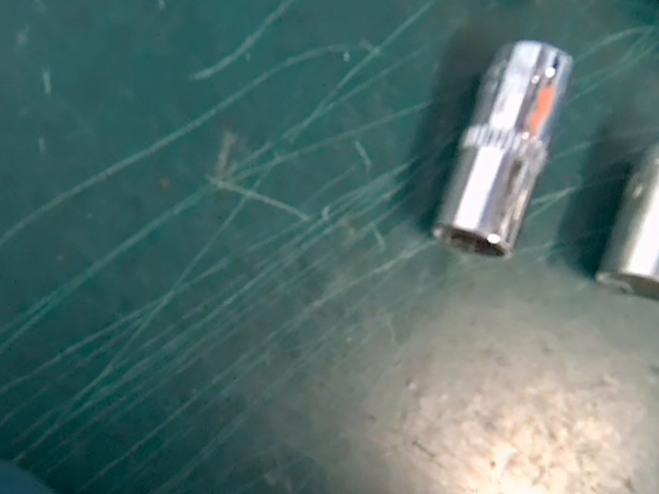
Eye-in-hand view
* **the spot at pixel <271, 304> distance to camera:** 4 inches
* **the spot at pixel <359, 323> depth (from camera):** 4 inches
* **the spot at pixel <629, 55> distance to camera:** 4 inches
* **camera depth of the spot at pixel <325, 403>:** 4 inches
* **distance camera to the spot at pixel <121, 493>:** 3 inches
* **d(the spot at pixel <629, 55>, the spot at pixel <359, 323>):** 2 inches
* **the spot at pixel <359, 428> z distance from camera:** 4 inches
